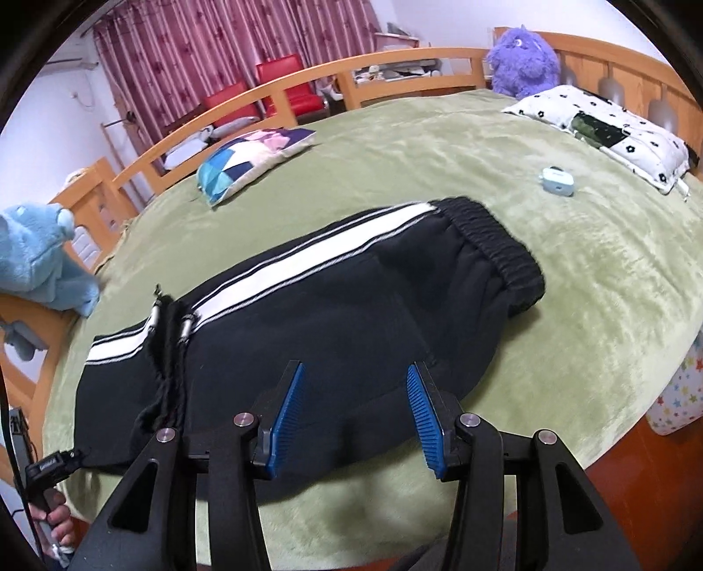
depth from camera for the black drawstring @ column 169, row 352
About 23.8 cm.

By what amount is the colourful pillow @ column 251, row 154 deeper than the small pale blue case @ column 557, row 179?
About 28.4 cm.

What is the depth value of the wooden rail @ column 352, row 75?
About 80.5 cm.

